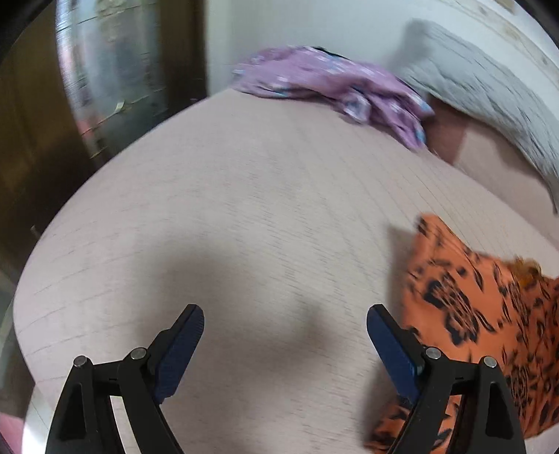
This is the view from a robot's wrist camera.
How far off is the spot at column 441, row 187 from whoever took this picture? The spot at column 441, row 187 sits about 34.3 cm away.
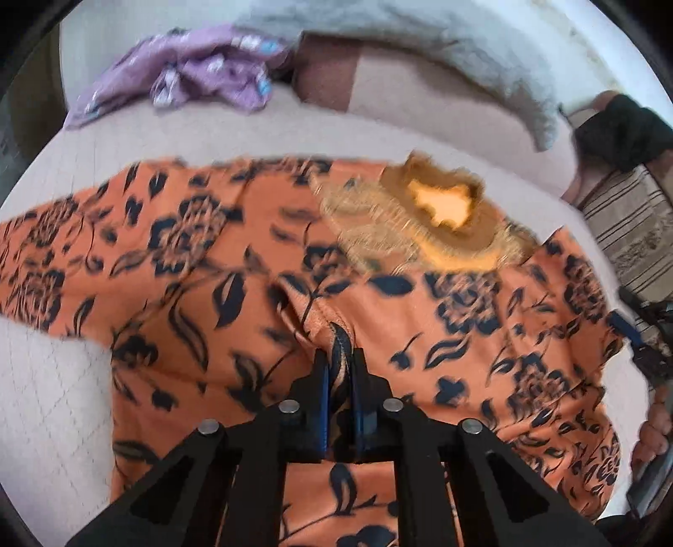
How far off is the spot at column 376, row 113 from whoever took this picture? The spot at column 376, row 113 sits about 37.6 cm away.
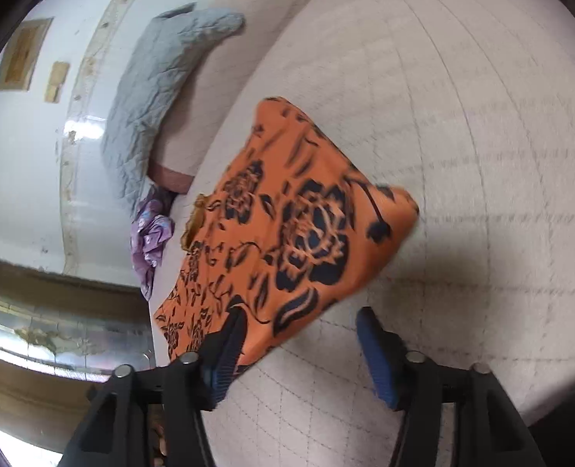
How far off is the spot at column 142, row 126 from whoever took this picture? The spot at column 142, row 126 sits about 52.7 cm away.
